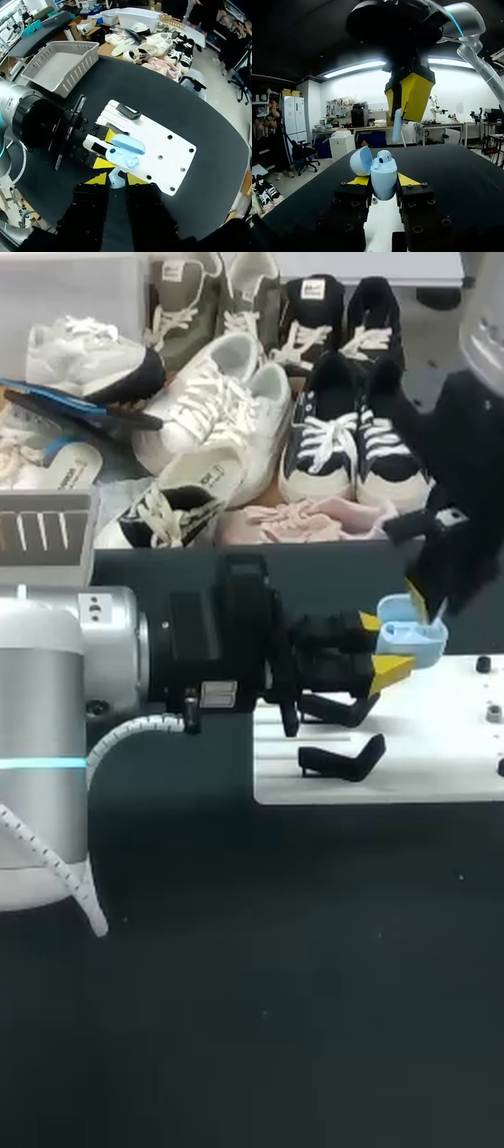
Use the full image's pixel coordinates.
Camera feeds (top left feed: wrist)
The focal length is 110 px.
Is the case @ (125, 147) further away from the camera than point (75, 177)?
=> No
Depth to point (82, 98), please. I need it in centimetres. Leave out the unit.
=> 17.1
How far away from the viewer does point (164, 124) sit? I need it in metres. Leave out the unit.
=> 0.310
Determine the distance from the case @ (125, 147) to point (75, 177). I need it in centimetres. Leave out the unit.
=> 22.4
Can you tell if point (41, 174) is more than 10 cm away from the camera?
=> Yes
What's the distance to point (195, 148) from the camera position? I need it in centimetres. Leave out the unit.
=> 28.2
